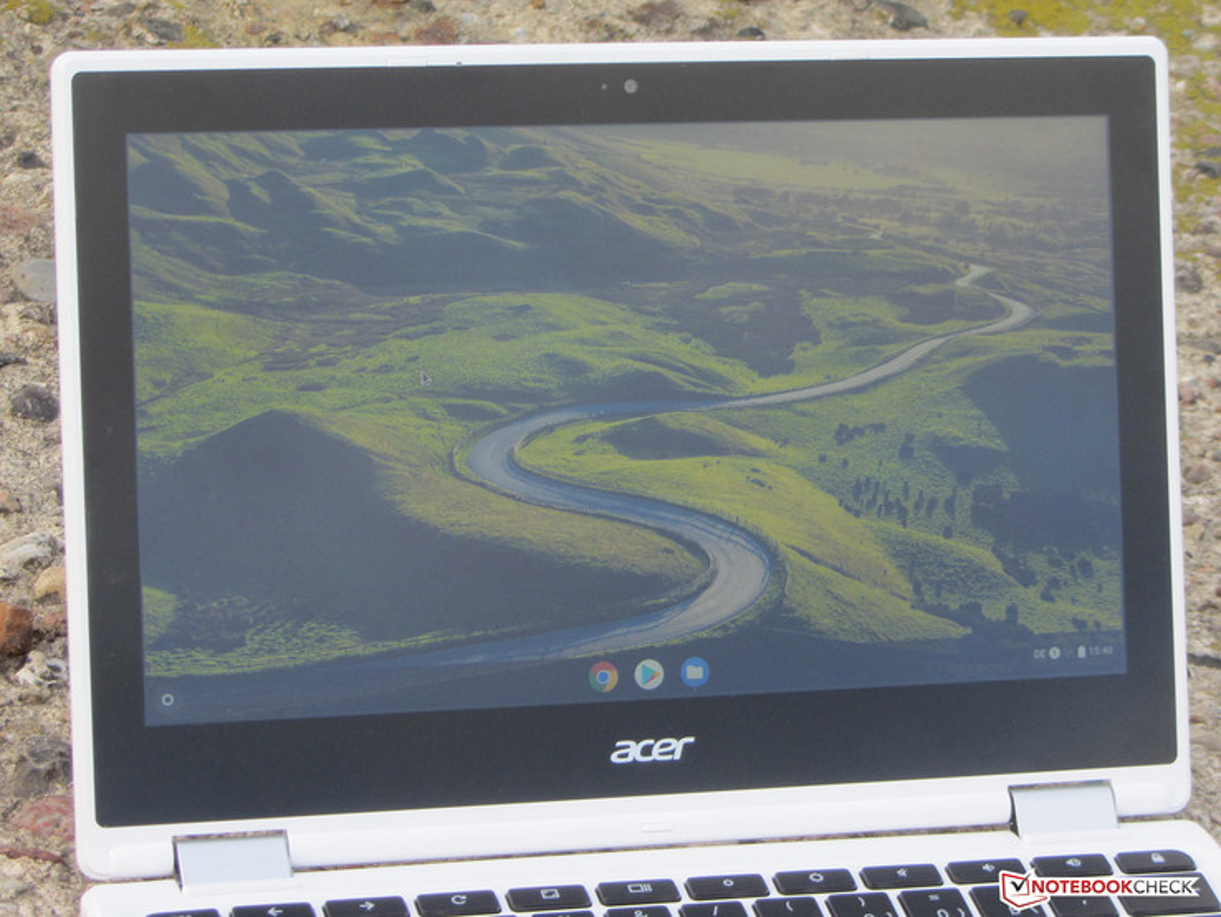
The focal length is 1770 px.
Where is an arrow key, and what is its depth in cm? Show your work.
Position in the image: (366, 907)
Edges: (323, 907), (406, 906)
Apparent size = sqrt((406 - 323)^2 + (907 - 906)^2) = 83 px
Actual size: about 2.1 cm
Depth = focal length * actual size / apparent size = 1770 * 2.1 / 83 = 44.8 cm
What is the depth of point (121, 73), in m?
0.452
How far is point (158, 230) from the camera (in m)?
0.453
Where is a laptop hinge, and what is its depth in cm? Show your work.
Position in the image: (232, 863)
Edges: (174, 866), (288, 859)
Apparent size = sqrt((288 - 174)^2 + (866 - 859)^2) = 114 px
Actual size: about 2.9 cm
Depth = focal length * actual size / apparent size = 1770 * 2.9 / 114 = 45.0 cm
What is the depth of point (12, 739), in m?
0.495
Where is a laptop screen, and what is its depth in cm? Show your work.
Position in the image: (619, 429)
Edges: (90, 446), (1165, 412)
Apparent size = sqrt((1165 - 90)^2 + (446 - 412)^2) = 1076 px
Actual size: about 28.2 cm
Depth = focal length * actual size / apparent size = 1770 * 28.2 / 1076 = 46.4 cm
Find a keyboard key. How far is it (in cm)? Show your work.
Position in the image: (1173, 902)
Edges: (1124, 907), (1215, 894)
Apparent size = sqrt((1215 - 1124)^2 + (907 - 894)^2) = 92 px
Actual size: about 2.3 cm
Depth = focal length * actual size / apparent size = 1770 * 2.3 / 92 = 44.2 cm
